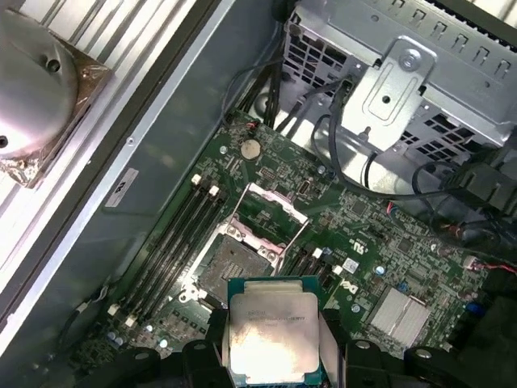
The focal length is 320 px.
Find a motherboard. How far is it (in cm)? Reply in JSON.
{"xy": [259, 209], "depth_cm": 32.2}
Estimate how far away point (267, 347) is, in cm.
15.3
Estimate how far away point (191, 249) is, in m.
0.318
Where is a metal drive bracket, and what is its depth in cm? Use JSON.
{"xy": [381, 107], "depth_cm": 24.4}
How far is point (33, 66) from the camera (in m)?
0.296
